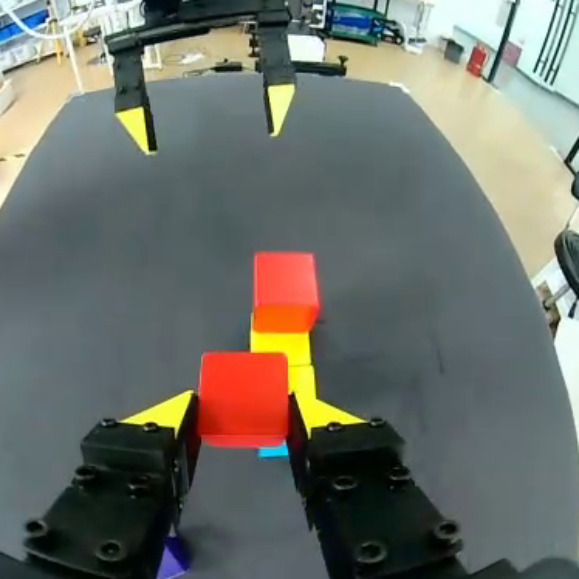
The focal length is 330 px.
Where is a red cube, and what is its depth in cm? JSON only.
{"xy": [287, 302], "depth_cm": 14.5}
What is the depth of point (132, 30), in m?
0.176
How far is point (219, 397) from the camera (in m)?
0.098
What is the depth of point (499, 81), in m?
2.716
